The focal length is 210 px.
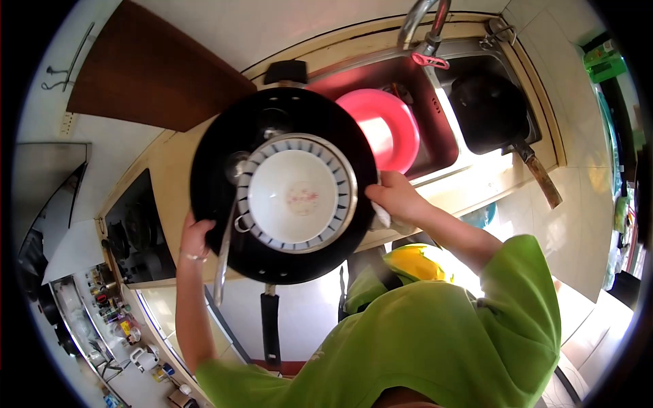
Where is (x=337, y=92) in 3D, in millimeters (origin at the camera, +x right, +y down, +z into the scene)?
(17, -319, 585)

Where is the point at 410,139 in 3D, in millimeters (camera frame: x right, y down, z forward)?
(237, -174, 585)

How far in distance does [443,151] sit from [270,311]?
58.6 centimetres

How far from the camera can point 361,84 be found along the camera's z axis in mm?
584

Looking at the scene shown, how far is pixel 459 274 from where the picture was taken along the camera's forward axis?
395 millimetres

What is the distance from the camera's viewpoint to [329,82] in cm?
53.2

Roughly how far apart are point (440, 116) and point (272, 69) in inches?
17.14

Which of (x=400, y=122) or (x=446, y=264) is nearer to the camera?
(x=446, y=264)

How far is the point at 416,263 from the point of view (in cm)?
42.1

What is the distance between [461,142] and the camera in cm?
45.6

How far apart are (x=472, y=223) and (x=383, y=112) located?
2.431ft

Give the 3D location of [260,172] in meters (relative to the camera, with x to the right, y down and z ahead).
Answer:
(-0.100, -0.034, 0.283)

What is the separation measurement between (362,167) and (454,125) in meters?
0.334

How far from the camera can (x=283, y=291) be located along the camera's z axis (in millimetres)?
1269

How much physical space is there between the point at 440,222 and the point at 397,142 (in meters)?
0.432

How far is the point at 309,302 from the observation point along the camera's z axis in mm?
1244

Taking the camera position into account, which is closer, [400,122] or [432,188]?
[432,188]

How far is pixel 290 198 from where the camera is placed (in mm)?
327

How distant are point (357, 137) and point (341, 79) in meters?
0.332

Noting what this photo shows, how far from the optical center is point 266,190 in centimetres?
29.7
